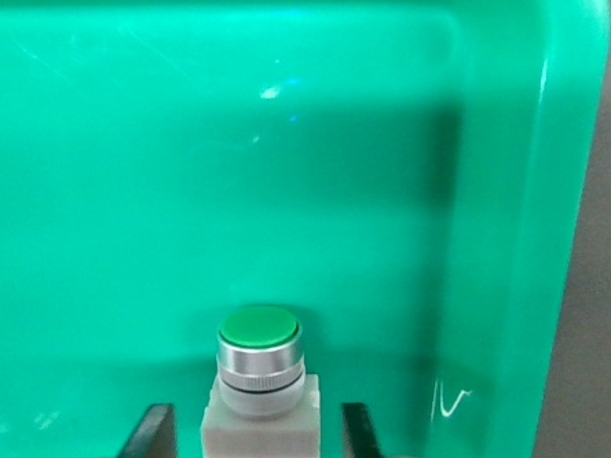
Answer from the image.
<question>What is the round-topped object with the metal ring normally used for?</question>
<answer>Being pressed to operate something.</answer>
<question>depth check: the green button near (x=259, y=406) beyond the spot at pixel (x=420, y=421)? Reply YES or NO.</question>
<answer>NO</answer>
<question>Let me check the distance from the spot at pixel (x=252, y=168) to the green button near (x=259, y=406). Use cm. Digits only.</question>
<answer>7.1</answer>
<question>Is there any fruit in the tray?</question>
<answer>No, there isn't.</answer>
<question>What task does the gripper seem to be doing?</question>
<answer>It seems to be reaching for or positioned around a push button on a pale block in a tray.</answer>
